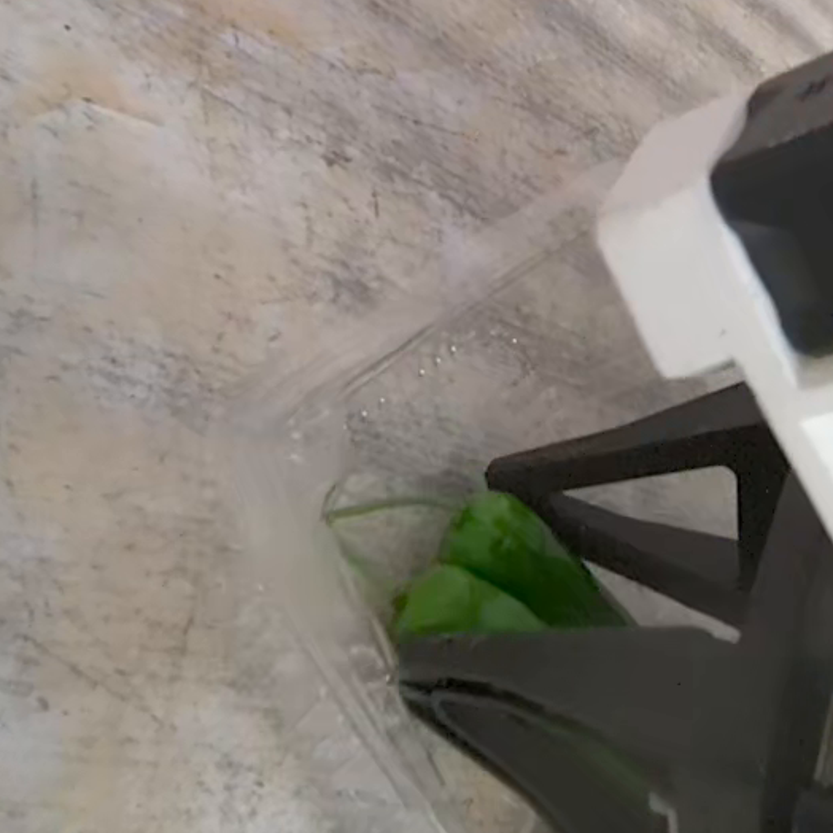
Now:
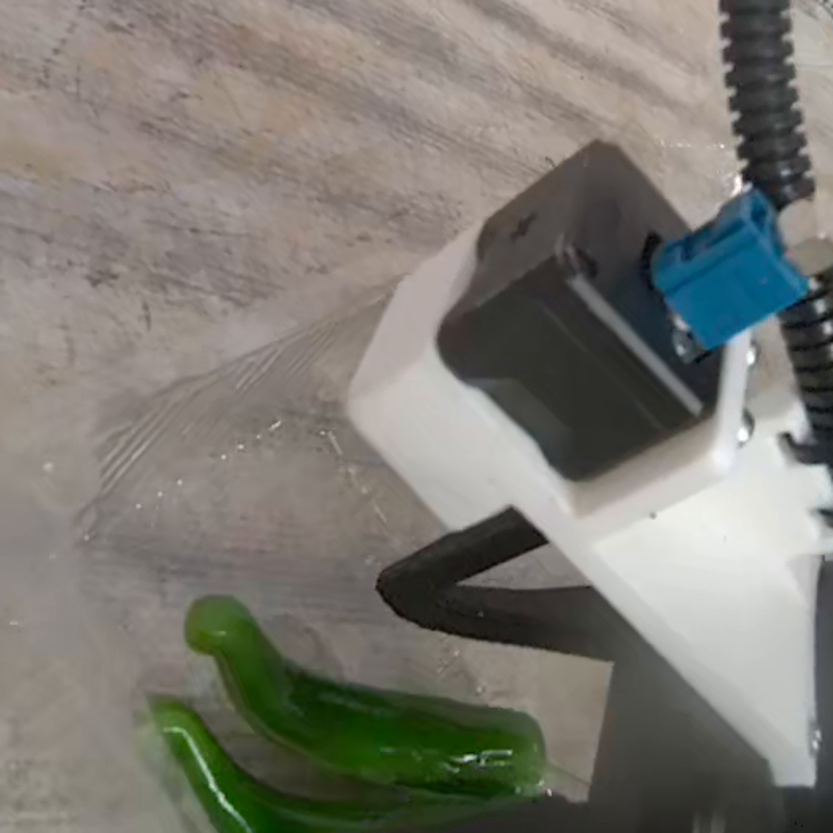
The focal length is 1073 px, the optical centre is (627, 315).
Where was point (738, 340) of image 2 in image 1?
moved
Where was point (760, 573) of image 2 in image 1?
moved
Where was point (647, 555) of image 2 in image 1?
moved
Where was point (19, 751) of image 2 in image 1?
[267, 637]
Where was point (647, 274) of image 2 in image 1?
moved
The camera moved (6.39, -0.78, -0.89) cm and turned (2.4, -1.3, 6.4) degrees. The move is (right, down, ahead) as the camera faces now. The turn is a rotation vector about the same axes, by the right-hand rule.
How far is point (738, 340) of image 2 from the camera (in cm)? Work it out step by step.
Match in image 1: it moved, so can't triangulate
Depth ≈ 15.3 cm
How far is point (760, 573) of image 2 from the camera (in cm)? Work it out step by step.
Match in image 1: it moved, so can't triangulate
Depth ≈ 16.0 cm
